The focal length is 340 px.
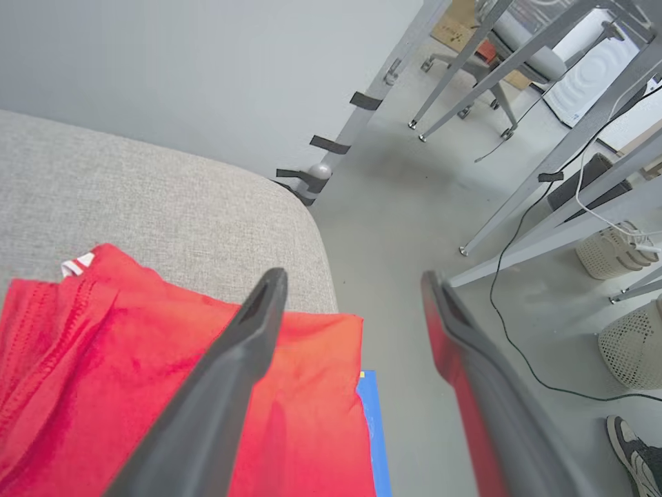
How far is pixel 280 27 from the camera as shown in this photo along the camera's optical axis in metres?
0.398

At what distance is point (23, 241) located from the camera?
0.213 m

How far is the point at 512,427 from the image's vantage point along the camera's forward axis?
61 mm

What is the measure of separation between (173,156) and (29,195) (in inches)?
4.91

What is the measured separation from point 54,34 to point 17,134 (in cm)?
20.1

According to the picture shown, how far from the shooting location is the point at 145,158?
31.0 centimetres

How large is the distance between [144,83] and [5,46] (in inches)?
5.76

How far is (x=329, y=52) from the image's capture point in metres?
0.433

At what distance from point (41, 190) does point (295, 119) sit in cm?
35.4

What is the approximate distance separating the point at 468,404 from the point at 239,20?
1.489 ft

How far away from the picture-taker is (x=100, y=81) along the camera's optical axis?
0.423 metres

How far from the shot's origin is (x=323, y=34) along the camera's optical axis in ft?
1.353

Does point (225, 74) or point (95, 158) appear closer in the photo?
point (95, 158)

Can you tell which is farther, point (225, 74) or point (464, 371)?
point (225, 74)

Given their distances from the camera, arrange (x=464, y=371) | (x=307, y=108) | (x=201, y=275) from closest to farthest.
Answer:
(x=464, y=371), (x=201, y=275), (x=307, y=108)

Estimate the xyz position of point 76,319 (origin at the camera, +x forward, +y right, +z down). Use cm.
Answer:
(17.2, -12.9, 3.6)

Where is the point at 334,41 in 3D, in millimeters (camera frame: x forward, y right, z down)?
(424, 5, -261)

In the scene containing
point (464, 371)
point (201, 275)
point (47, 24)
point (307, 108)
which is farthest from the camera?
point (307, 108)

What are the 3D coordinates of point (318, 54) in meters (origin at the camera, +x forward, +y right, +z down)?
(0.433, -0.017, -0.249)

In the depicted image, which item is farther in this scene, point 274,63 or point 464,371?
point 274,63

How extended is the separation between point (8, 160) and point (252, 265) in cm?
19.0

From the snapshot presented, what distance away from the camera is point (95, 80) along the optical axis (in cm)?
42.1

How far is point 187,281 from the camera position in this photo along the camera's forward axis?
0.258m
